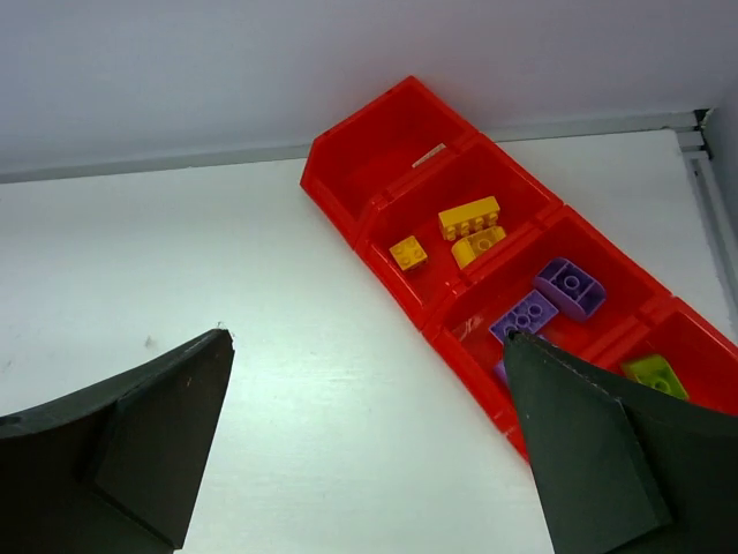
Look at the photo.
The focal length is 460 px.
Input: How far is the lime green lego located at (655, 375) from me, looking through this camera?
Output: About 39.5 centimetres.
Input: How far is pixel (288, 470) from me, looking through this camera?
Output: About 44.2 centimetres.
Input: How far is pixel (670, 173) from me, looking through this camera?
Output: About 50.3 centimetres.
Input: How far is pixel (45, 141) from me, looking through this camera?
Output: About 67.0 centimetres.
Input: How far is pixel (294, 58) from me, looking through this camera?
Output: About 51.7 centimetres.
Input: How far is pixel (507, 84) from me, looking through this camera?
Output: About 53.1 centimetres.
